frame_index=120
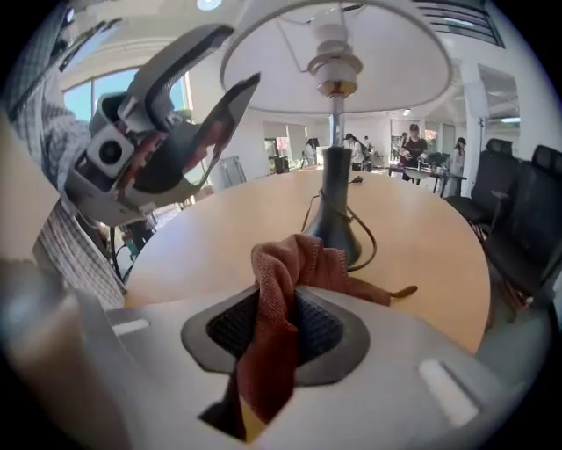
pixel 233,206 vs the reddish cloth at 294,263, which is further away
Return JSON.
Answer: {"result": "pixel 233,206"}
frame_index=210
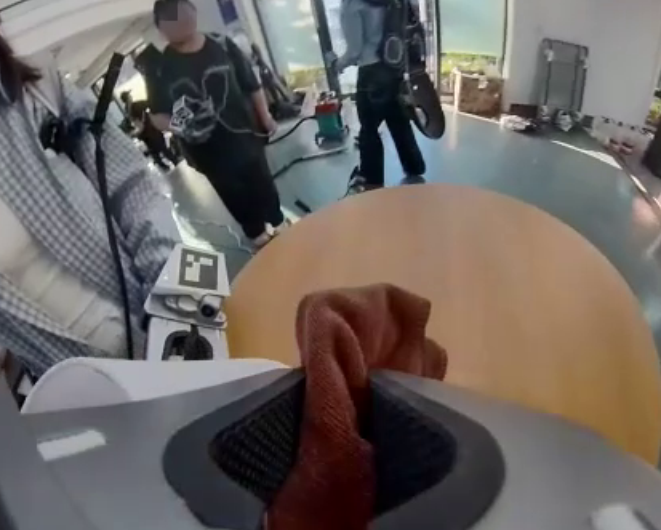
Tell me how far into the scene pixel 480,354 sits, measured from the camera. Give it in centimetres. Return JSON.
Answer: {"result_cm": 35}
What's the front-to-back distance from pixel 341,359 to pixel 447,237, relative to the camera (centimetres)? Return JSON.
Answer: {"result_cm": 42}
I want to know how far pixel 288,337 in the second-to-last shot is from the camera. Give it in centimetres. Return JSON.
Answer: {"result_cm": 8}
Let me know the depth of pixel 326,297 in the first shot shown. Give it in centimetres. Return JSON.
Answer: {"result_cm": 8}
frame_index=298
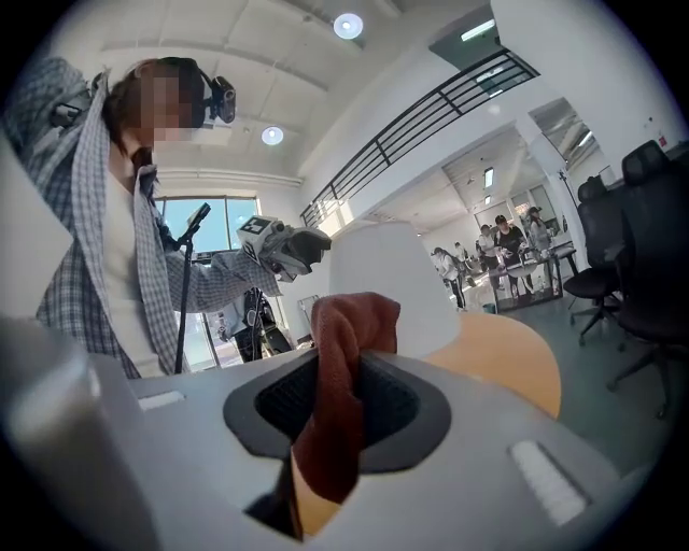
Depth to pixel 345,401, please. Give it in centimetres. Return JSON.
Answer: {"result_cm": 9}
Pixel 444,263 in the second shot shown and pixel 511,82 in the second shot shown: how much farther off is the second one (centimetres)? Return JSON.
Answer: {"result_cm": 167}
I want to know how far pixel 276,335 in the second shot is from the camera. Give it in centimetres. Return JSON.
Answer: {"result_cm": 47}
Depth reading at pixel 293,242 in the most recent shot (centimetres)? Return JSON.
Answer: {"result_cm": 32}
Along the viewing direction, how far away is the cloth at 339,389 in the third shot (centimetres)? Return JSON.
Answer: {"result_cm": 9}
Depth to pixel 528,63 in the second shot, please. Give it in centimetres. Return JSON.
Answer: {"result_cm": 188}
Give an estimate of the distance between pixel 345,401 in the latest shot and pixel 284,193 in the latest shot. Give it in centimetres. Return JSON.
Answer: {"result_cm": 557}
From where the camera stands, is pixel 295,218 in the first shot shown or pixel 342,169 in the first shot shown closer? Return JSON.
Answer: {"result": "pixel 342,169 in the first shot shown"}
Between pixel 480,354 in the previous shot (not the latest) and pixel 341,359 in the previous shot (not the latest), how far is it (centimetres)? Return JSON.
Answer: {"result_cm": 37}
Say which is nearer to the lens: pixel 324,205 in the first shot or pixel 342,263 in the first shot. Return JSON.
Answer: {"result": "pixel 342,263 in the first shot"}
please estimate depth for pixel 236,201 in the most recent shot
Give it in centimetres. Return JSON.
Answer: {"result_cm": 398}
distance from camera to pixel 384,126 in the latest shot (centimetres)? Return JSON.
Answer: {"result_cm": 251}
